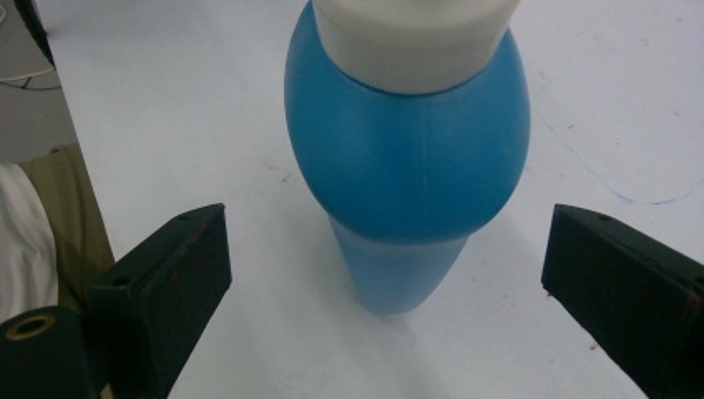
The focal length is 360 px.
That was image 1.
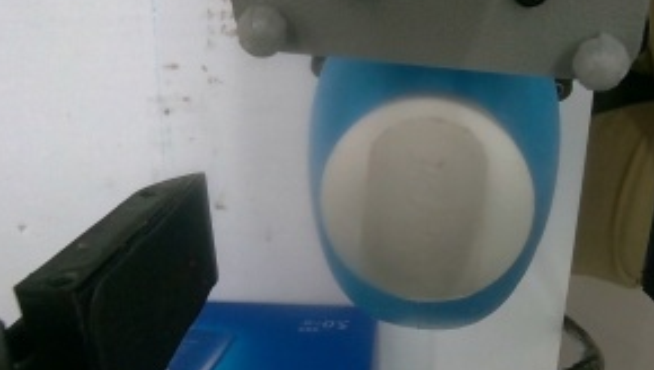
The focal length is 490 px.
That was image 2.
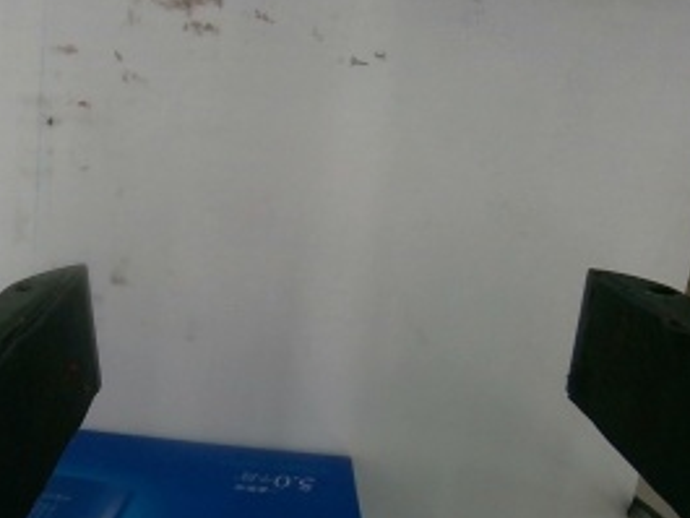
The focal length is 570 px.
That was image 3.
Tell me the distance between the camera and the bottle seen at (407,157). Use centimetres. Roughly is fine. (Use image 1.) 6 centimetres
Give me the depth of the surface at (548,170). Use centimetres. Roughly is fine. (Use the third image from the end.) 24 centimetres
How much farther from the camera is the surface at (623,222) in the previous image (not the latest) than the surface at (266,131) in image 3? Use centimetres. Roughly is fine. 19 centimetres
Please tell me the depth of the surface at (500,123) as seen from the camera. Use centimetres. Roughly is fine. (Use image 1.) 7 centimetres
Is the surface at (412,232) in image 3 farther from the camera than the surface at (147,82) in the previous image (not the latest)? no
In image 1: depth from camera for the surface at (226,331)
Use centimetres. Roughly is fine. 21 centimetres
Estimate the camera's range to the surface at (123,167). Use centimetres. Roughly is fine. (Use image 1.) 26 centimetres
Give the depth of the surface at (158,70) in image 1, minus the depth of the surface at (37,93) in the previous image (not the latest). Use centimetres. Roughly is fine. -8 centimetres
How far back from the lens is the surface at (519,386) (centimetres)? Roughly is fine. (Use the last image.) 28 centimetres
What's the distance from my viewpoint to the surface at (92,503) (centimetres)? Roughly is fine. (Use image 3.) 21 centimetres
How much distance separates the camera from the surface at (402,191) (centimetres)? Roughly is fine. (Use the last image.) 26 centimetres
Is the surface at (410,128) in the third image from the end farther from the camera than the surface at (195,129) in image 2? no
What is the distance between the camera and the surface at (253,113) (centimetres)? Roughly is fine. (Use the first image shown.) 27 centimetres
